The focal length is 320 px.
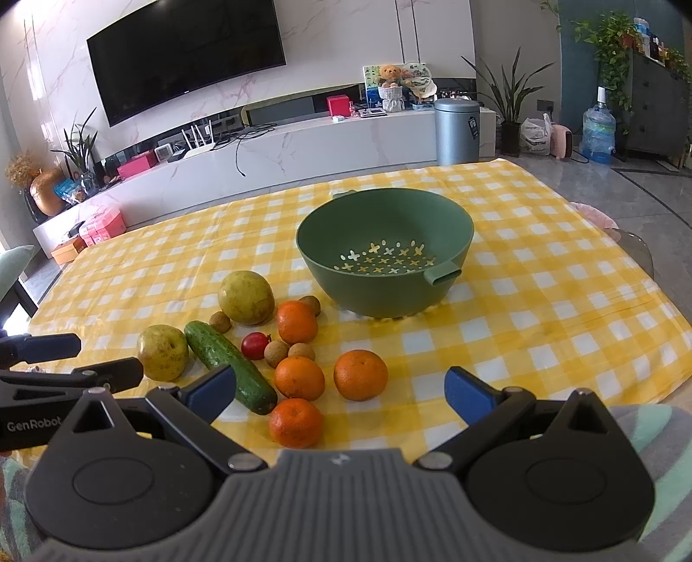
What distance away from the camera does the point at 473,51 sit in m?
1.506

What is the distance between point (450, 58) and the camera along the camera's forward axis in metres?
1.550

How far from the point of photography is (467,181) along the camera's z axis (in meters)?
0.586

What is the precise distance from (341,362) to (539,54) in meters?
2.495

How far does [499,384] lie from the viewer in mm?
261

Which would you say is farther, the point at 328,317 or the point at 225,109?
the point at 225,109

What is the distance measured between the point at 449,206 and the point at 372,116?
1.495m

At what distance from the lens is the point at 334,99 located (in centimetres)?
165.2

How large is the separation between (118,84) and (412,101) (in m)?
1.831

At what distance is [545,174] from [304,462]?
80.68 inches

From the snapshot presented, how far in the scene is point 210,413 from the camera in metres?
0.105

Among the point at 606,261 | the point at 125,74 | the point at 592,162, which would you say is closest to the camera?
the point at 606,261

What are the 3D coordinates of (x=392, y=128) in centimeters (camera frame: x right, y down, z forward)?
(27.9, -90.1, 162.5)

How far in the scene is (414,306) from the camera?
313 mm

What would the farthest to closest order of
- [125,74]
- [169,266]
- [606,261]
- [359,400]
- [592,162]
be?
[592,162] → [125,74] → [169,266] → [606,261] → [359,400]

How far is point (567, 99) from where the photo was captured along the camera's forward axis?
166.0 centimetres

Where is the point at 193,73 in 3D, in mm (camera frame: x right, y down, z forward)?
(-848, -1249, 1404)

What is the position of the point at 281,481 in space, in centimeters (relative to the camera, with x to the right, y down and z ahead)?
(-1.1, 3.3, 4.9)

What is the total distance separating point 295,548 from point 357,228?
415 millimetres

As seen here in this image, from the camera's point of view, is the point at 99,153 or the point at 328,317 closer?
the point at 328,317

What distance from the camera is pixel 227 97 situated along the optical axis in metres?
1.611

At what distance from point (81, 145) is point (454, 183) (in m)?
2.333

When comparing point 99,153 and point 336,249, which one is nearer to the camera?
point 336,249
